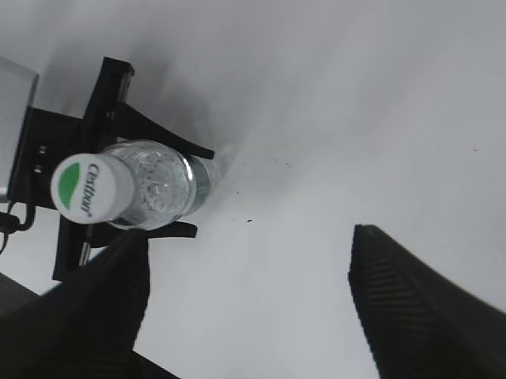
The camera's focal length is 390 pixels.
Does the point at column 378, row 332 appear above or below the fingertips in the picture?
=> Below
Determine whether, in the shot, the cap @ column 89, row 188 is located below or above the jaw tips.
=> Above
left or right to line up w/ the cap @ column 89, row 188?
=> Left
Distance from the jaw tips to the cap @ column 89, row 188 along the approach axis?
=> 5.3 centimeters
